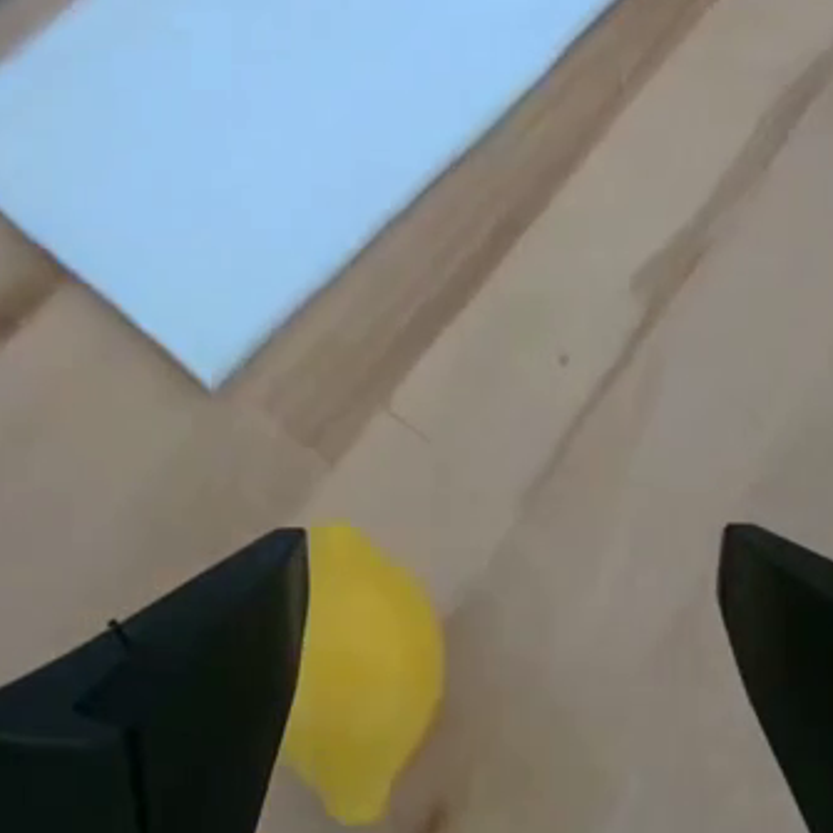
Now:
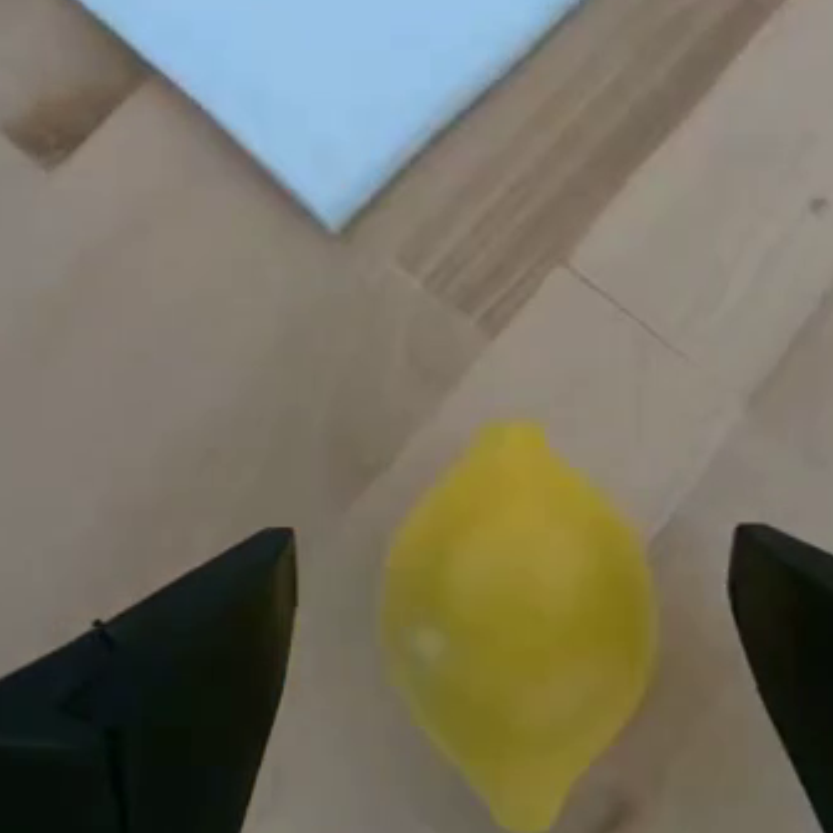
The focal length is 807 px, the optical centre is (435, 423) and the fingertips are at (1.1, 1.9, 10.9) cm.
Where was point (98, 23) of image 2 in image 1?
[29, 240]
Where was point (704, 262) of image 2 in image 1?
[486, 404]
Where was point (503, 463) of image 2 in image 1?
[328, 554]
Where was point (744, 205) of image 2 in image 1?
[513, 362]
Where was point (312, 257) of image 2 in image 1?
[193, 410]
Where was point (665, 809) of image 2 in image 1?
[473, 817]
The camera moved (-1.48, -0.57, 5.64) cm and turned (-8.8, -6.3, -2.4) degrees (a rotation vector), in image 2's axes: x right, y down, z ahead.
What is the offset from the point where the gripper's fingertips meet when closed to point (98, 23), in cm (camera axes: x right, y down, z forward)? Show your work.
Same point in image 1: (29, 240)
Lens distortion: small
Corrected for the turn = (29, 240) rotated by (8.8, 6.3, 2.4) degrees = (129, 101)
Parallax in y = 101 - 23 = 78 px
Pixels from centre = 101 - 423 = -322 px
Depth = (focal length × move down - pixels from centre × move ahead) / parallax = (807 × (-0.57) - (-322) × 5.64) / 78 = (-459.99 - (-1816.08)) / 78 = 1356.09 / 78 = 17.4 cm
Right of the camera ≈ -7.4 cm
Down from the camera ≈ -8.7 cm
From the fingertips = (right, down, depth) - fingertips = (-7.4, -8.7, 17.4) - (1.1, 1.9, 10.9) = (-8.5, -10.6, 6.5) cm
Is that point where the fingertips would close? no
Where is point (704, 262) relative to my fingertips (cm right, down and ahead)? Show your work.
Same point in image 1: (486, 404)
Lens distortion: small
Corrected for the turn = (486, 404) rotated by (8.8, 6.3, 2.4) degrees = (581, 281)
Parallax in x = 581 - 704 = -123 px
Pixels from centre = 581 - 435 = 146 px
Depth = (focal length × move right - pixels from centre × move ahead) / parallax = (807 × (-1.48) - 146 × 5.64) / (-123) = (-1194.36 - 823.44) / (-123) = -2017.8 / (-123) = 16.4 cm
Right of the camera = (x - centre x) × depth / focal length = (704 - 435) × 16.4 / 807 = 5.5 cm
Down from the camera = (y - centre y) × depth / focal length = (262 - 423) × 16.4 / 807 = -3.3 cm
From the fingertips = (right, down, depth) - fingertips = (5.5, -3.3, 16.4) - (1.1, 1.9, 10.9) = (4.4, -5.2, 5.5) cm
Is that point where the fingertips would close? no
